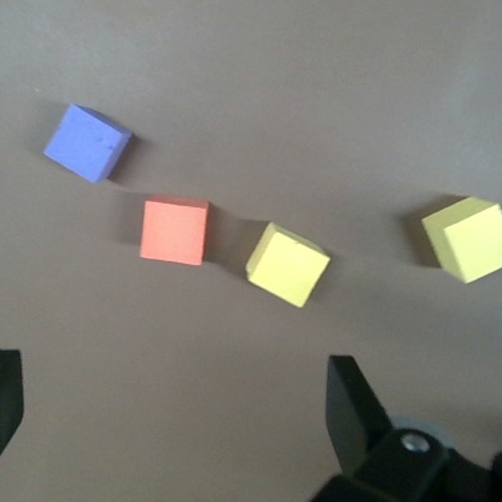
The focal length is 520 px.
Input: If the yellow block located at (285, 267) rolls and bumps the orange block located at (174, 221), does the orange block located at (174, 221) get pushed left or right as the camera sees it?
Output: left
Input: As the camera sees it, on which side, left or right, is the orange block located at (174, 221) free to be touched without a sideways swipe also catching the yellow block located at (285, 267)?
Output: left
